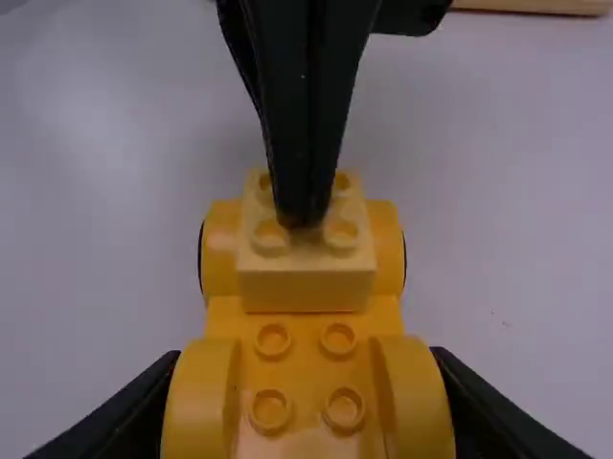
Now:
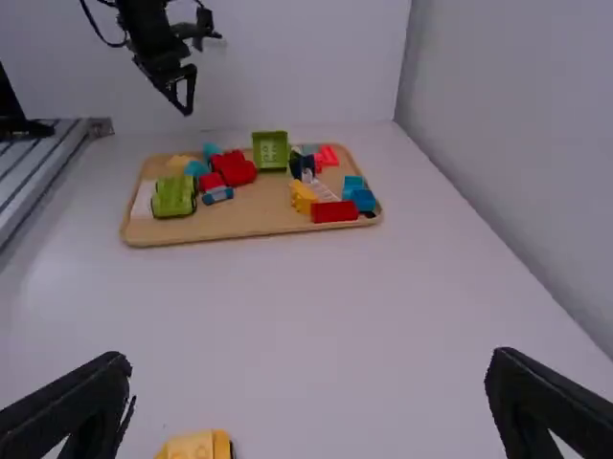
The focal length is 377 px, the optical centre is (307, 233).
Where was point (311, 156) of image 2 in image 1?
out of view
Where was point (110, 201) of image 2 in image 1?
out of view
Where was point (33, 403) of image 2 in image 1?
on the gripper
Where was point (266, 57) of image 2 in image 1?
out of view
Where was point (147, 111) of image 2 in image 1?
out of view
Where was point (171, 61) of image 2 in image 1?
out of view
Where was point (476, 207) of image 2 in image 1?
out of view
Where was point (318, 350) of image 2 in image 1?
[538, 139]
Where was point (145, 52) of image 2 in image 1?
out of view
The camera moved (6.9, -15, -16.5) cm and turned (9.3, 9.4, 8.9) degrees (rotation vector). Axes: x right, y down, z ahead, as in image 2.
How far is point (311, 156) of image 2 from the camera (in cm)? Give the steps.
Match in image 1: out of view, so can't triangulate
Depth ≈ 61.2 cm
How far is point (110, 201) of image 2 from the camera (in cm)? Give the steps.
Match in image 1: out of view, so can't triangulate
Depth ≈ 59.3 cm
